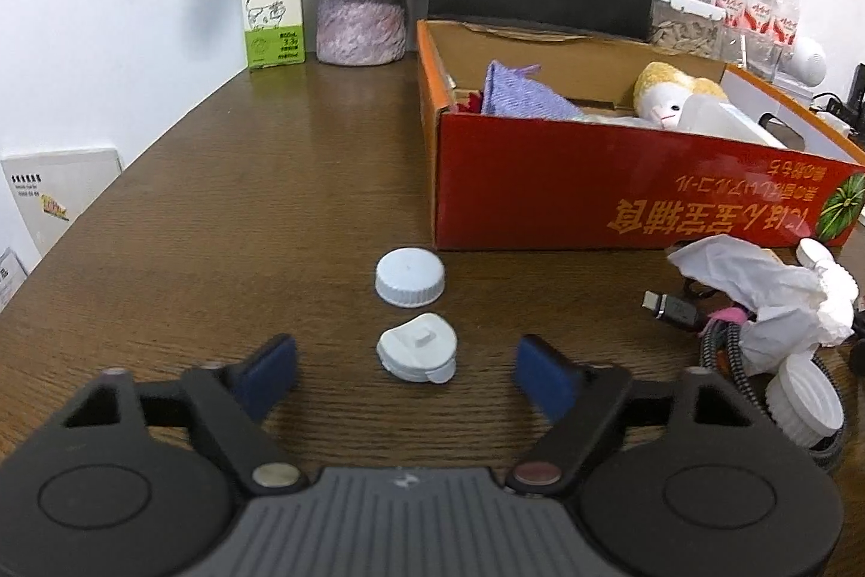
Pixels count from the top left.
Question: Estimate depth: the orange cardboard box. Measure in inches.
Answer: 7.6

Question: Tell me if the small white cap at <410, 275> would slide into a 0.5 in opening without touching the sides.
Answer: No.

Question: the depth at the small white cap at <410, 275>, in inches?
Answer: 7.5

